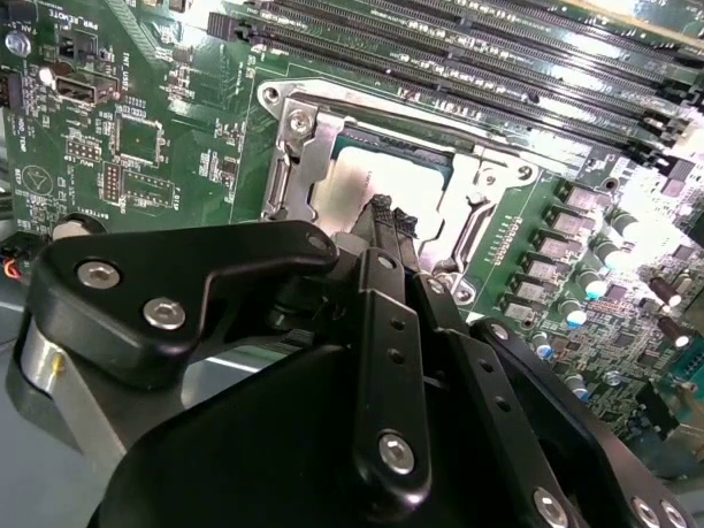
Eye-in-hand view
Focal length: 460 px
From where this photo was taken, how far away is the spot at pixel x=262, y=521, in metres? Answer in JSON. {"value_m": 0.05}
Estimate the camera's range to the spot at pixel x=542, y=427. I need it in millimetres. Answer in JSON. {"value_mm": 100}
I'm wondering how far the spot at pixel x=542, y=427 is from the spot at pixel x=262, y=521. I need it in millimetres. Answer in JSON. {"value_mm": 69}
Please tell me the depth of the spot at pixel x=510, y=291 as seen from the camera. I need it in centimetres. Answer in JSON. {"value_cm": 19}
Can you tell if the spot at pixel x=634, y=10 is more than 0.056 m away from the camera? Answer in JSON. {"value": true}
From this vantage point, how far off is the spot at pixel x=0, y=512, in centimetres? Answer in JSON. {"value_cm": 14}
